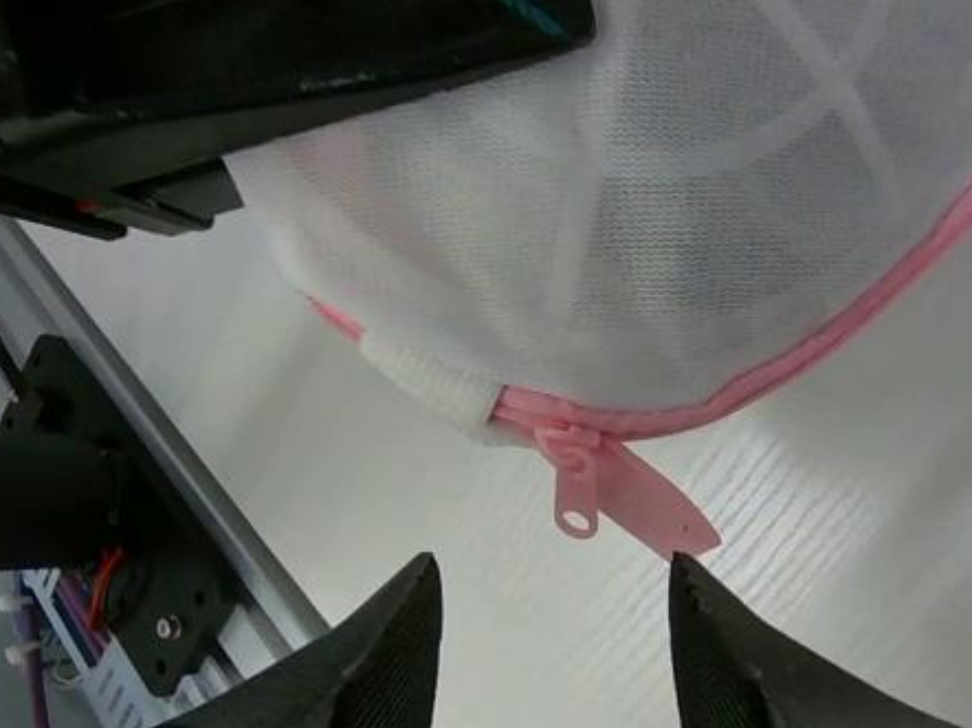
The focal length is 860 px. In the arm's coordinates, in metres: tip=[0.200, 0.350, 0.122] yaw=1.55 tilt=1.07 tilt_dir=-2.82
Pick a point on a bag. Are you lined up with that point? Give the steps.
Bag: pixel (744, 148)
Going straight down, the gripper lands at: (764, 565)
Offset right in the image ≈ 0.039 m (measured in the arm's xy plane; from this camera angle, the point appears left of the landing spot)
Offset up in the image ≈ 0.066 m
Image right, in the arm's axes = (cos(yaw), sin(yaw)) = (cos(1.55), sin(1.55)) = (0.021, 1.000)
Image up, in the arm's axes = (-sin(yaw), cos(yaw)) = (-1.000, 0.021)
Move = offset right × image right + offset up × image up = 0.039 × (0.021, 1.000) + 0.066 × (-1.000, 0.021) = (-0.065, 0.040) m
New position = tip + move = (0.200, 0.350) + (-0.065, 0.040) = (0.135, 0.390) m
Distance to move = √((-0.065)² + 0.040²) = 0.076 m
Lined up (within 0.02 m)? 0.076 ≥ 0.02, so no
